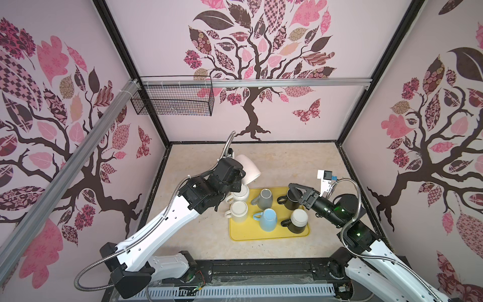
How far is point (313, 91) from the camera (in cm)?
102.4
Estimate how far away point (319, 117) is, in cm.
116.3
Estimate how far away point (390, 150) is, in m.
0.845
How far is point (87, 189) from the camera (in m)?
0.643
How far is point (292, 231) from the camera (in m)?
0.858
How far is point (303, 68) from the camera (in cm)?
91.7
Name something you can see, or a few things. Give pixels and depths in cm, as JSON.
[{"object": "white mug red interior", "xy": [238, 209], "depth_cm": 85.1}, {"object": "black wire basket", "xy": [166, 93], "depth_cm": 96.0}, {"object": "black mug white base", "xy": [298, 221], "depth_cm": 78.9}, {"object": "grey mug", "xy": [264, 201], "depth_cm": 88.0}]
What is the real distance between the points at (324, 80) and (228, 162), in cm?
77.8
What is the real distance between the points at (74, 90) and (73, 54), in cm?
11.5
